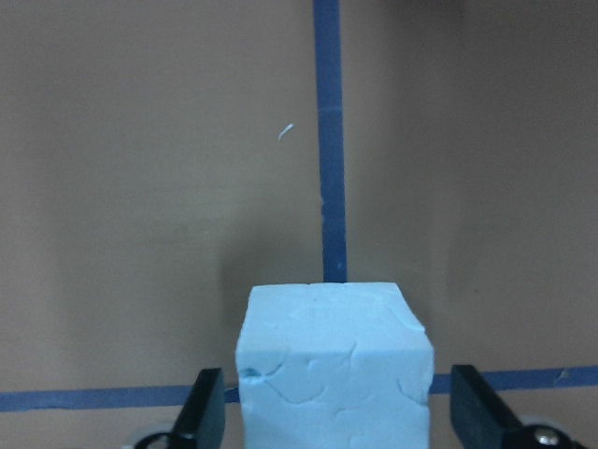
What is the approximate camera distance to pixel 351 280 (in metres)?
0.182

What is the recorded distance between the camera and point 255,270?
181 mm

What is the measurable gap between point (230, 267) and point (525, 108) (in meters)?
0.133

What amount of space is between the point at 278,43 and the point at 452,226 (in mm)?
100

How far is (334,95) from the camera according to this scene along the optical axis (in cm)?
16.7

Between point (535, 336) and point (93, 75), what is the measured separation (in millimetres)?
211

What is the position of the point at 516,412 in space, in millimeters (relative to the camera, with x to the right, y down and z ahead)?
(97, 84, 196)

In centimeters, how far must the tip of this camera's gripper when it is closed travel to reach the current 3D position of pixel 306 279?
4.3

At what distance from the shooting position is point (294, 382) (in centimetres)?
12.7

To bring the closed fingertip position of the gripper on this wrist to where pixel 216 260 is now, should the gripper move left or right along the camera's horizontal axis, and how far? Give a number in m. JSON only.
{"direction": "left", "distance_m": 0.048}

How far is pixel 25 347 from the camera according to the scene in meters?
0.188

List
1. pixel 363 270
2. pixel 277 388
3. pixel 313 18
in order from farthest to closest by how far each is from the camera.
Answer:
1. pixel 363 270
2. pixel 313 18
3. pixel 277 388

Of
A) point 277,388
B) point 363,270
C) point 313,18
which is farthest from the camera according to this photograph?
point 363,270

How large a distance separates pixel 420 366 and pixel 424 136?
0.089 m

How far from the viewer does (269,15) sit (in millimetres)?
161

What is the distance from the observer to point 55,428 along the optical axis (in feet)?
0.644

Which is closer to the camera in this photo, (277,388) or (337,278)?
(277,388)

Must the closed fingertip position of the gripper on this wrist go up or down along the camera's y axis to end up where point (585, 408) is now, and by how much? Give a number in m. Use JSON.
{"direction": "down", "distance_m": 0.025}

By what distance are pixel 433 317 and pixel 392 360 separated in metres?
0.067

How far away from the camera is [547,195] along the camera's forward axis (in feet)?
0.575

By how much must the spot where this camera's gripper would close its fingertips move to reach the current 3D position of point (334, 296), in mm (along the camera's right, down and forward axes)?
(0, -30, 7)

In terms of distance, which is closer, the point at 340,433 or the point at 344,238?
the point at 340,433

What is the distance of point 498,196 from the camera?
0.175 meters

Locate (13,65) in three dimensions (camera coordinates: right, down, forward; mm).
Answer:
(-110, -61, 164)

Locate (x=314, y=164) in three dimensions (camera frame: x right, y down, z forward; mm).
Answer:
(5, -25, 172)

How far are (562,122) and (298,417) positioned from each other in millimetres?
148
